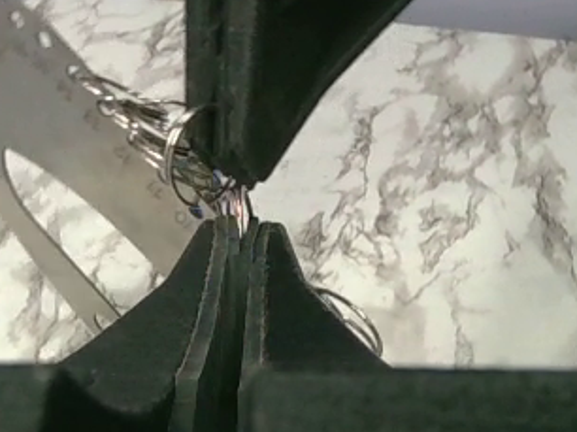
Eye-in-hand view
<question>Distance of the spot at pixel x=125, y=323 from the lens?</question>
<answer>about 3.7 inches</answer>
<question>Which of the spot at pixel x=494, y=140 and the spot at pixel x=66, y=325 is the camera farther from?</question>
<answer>the spot at pixel x=494, y=140</answer>
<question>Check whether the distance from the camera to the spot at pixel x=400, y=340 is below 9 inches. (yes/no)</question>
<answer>no</answer>
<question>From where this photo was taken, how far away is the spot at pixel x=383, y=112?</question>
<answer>about 26.8 inches</answer>
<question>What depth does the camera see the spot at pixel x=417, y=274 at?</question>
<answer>about 21.3 inches</answer>
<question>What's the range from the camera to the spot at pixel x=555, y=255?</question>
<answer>about 21.3 inches</answer>
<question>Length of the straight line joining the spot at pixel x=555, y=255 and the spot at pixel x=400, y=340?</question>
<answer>about 5.3 inches</answer>
